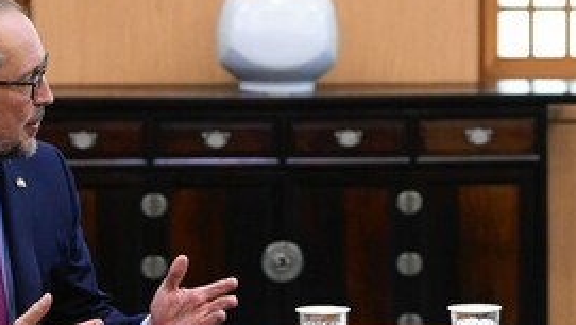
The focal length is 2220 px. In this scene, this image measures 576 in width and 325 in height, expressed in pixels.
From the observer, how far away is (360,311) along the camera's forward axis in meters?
6.69

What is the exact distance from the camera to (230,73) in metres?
6.93

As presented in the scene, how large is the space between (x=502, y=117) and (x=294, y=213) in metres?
0.69

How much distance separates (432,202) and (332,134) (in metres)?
0.37

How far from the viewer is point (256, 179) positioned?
6.65 meters

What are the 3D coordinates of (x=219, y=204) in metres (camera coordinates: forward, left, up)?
(6.66, 0.20, -0.13)

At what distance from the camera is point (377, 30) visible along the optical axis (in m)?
7.21

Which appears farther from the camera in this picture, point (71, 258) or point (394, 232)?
point (394, 232)

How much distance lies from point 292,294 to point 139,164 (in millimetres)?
602

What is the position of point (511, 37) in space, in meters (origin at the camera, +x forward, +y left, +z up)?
(7.59, -0.76, 0.43)

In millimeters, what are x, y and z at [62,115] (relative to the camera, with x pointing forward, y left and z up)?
(6548, 660, 137)

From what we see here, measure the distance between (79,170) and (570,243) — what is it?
170 centimetres

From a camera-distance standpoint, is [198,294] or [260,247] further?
[260,247]

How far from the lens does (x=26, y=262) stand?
383cm

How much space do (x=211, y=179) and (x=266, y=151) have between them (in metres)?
0.18

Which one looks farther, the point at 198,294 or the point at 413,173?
the point at 413,173

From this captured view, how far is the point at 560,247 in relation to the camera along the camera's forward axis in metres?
7.28

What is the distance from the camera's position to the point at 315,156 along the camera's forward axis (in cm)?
665

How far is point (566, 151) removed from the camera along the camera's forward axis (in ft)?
23.8

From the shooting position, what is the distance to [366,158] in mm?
6657

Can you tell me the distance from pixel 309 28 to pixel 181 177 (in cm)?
60
